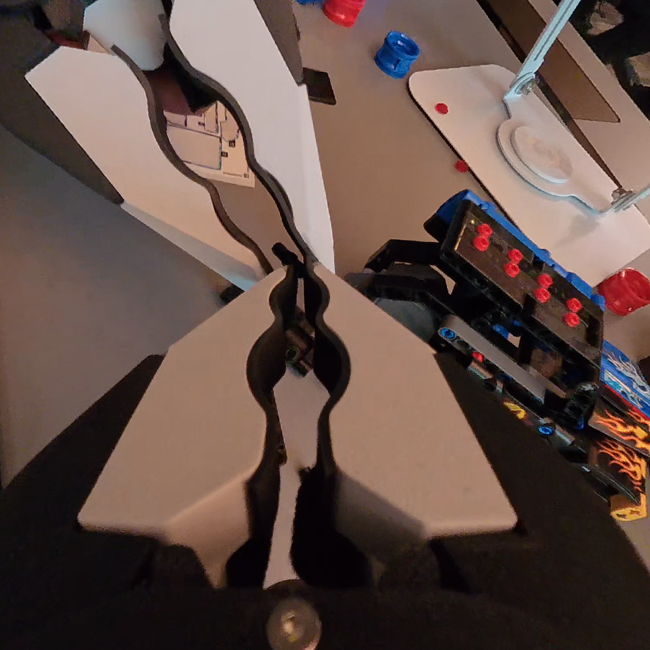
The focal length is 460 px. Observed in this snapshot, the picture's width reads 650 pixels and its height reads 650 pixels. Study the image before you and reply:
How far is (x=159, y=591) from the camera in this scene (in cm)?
5.3

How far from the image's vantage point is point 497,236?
0.606 feet

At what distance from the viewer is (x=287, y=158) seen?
5.43 inches

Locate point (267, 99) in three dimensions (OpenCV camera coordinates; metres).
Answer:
(-0.017, -0.067, 0.132)

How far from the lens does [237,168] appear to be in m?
0.264

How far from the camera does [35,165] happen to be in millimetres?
211

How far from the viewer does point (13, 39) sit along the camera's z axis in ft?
0.375

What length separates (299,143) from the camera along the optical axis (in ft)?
0.452

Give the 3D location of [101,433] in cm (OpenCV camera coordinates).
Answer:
(-3.8, 1.8, 7.5)

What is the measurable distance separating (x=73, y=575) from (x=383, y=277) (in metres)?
0.163

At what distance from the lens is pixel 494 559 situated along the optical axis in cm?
6.2

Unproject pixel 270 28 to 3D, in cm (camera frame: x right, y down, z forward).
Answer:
(-1.6, -8.5, 12.6)

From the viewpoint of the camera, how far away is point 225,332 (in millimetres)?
100
